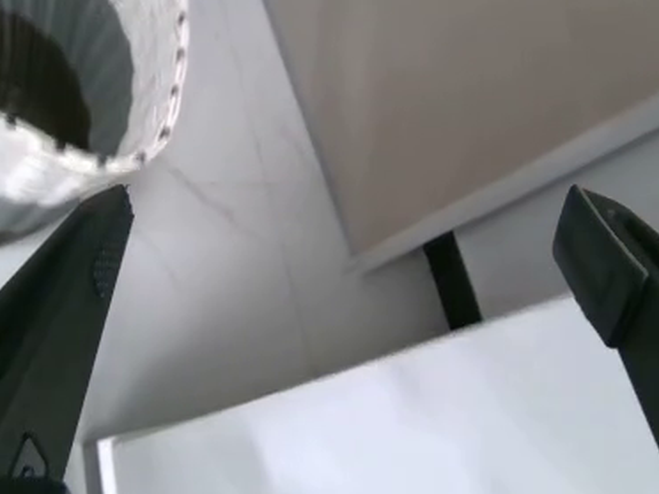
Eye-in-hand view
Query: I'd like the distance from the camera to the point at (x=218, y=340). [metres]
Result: about 0.997 m
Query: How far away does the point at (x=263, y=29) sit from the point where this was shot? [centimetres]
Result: about 126.0 cm
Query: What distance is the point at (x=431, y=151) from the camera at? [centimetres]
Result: about 107.4 cm
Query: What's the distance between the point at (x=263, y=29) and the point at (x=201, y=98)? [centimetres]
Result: about 26.2 cm
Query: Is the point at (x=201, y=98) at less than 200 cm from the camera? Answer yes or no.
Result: yes
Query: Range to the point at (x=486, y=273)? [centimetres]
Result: about 124.7 cm
